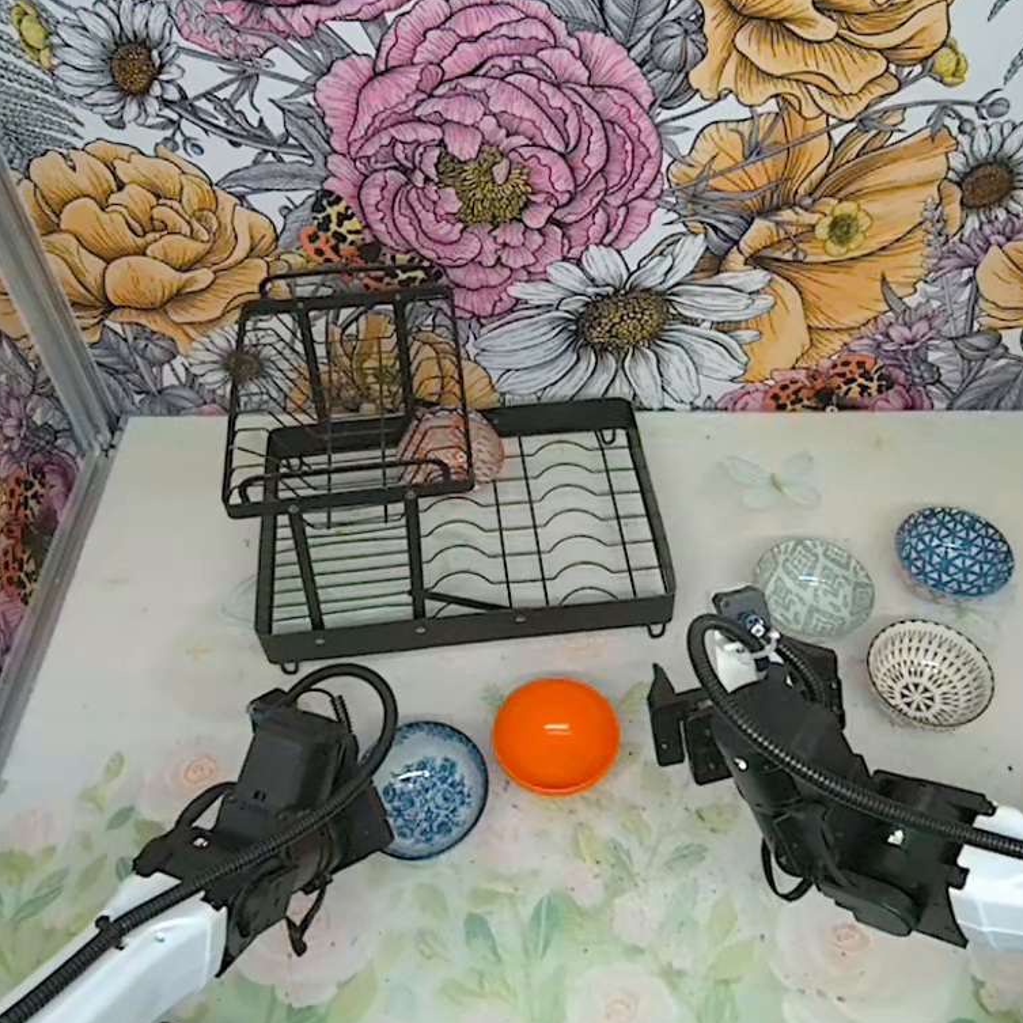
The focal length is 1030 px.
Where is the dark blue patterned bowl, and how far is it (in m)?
(955, 553), 1.090 m
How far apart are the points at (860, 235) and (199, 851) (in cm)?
86.5
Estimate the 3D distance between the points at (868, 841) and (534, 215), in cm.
71.3
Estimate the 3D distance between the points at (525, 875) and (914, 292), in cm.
74.5
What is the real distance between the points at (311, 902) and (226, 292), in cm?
68.1
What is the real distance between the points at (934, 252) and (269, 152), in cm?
69.5
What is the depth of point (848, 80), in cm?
96.3
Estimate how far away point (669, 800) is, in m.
0.928
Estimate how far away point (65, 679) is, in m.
1.016
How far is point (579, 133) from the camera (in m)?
0.999
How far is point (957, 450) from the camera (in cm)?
123.3
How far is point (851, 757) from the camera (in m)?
0.608
